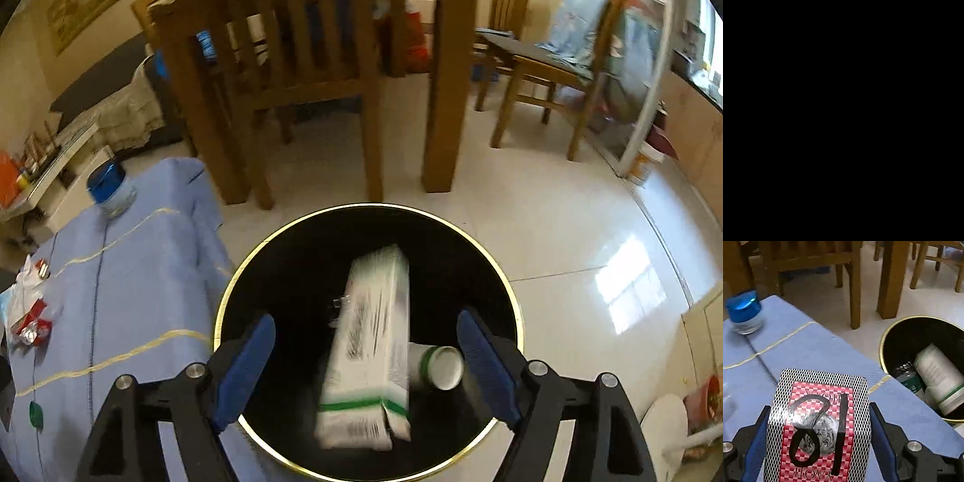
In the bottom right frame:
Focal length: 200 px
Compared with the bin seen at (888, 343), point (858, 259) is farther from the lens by 34.9 centimeters.
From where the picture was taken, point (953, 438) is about 20.5 centimeters away.
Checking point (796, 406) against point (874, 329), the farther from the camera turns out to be point (874, 329).
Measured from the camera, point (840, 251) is 68.1 centimeters away.
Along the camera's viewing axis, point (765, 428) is 9.5 centimeters out.
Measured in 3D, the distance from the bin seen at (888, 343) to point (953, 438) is 22.2 centimeters.
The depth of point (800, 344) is 30.0 centimeters.
